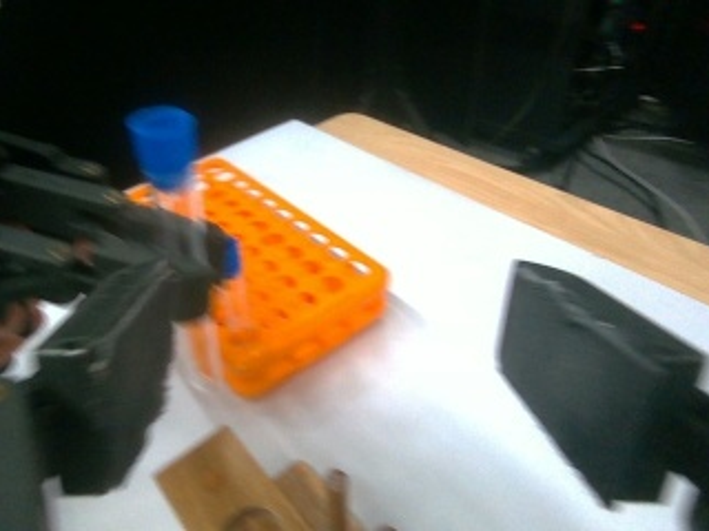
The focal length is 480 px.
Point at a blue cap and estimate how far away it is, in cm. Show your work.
Position in the image: (160, 127)
Endpoints: (161, 107), (161, 189)
Size in pixels = 189 - 107 = 82 px
True size ≈ 2.3 cm
Depth = focal length · true size / size in pixels = 480 · 2.3 / 82 = 13.5 cm
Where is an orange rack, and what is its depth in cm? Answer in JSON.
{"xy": [315, 282], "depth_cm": 32.1}
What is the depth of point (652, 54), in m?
1.676
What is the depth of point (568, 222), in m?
0.442
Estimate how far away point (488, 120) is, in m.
1.526
